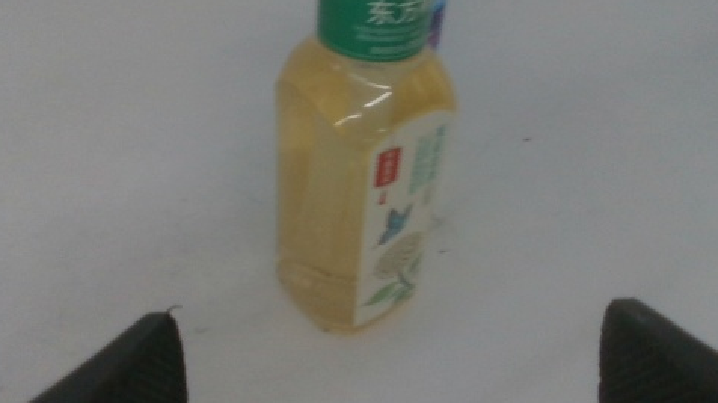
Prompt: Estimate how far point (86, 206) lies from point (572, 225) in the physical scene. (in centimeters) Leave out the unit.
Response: 26.9

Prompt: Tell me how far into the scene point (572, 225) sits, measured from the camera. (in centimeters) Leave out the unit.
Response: 38.9

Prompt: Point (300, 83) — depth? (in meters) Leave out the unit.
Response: 0.241

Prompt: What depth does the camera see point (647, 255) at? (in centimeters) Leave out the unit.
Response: 37.6

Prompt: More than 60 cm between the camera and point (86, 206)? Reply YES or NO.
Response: NO

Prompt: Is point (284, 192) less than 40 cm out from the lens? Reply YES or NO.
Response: YES

